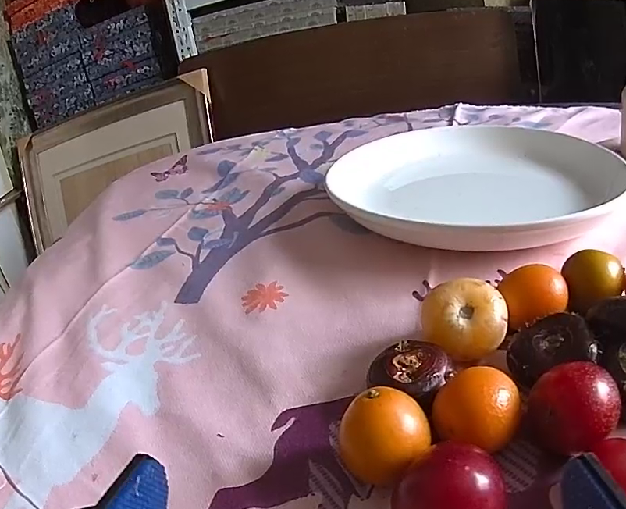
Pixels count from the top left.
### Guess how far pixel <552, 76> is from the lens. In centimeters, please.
106 cm

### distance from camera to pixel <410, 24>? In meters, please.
1.14 m

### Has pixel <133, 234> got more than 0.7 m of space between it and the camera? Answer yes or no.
no

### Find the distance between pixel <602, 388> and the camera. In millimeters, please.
155 mm

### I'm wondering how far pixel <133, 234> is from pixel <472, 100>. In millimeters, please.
1008 mm

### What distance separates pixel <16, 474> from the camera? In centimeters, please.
21 cm

